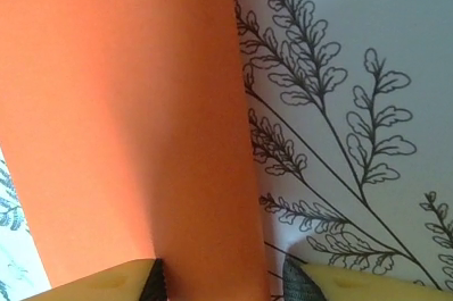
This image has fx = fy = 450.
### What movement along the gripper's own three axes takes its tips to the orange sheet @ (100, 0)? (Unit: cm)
2.1 left, then 5.7 up, then 0.2 forward

